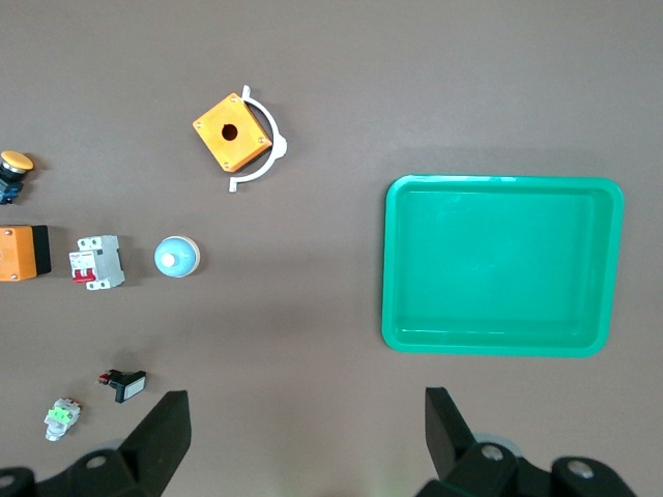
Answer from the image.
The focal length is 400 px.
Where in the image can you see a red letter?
I don't see any red letter in this image.
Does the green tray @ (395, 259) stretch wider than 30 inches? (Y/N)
N
